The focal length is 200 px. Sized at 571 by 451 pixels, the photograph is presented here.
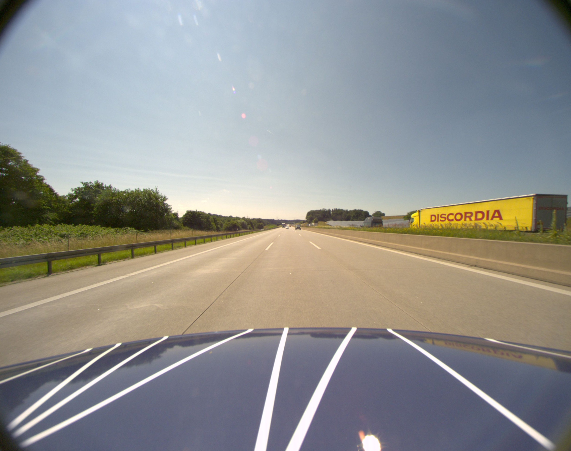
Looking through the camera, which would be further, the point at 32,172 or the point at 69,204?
the point at 69,204

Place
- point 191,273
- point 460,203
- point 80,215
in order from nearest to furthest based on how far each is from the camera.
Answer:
point 191,273, point 460,203, point 80,215

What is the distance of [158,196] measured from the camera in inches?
1321

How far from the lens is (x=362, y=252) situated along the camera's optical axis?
38.0 ft

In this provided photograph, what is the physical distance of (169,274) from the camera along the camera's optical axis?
7368 millimetres

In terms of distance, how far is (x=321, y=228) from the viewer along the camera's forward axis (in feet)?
126

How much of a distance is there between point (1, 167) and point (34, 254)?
24.3 m

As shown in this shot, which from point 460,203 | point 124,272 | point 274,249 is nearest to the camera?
point 124,272

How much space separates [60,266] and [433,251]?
16.9 metres

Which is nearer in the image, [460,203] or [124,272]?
[124,272]

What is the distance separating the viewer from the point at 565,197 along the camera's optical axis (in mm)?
14318

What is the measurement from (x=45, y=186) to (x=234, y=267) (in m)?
33.5

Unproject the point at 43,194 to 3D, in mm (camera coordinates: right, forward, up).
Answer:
(-33915, 27972, 4648)

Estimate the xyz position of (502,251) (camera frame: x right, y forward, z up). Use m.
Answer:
(6.38, 5.93, -0.69)

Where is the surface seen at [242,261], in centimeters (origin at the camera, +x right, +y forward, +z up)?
(-220, 993, -165)

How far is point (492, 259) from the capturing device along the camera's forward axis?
6179 mm

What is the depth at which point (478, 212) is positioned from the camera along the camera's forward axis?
20.7m

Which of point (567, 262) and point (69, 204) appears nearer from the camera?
point (567, 262)

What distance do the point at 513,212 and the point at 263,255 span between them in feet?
73.0

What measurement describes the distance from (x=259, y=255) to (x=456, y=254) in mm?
8911

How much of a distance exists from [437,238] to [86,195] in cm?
4710

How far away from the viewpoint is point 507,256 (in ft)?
19.1

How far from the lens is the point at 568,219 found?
46.2ft
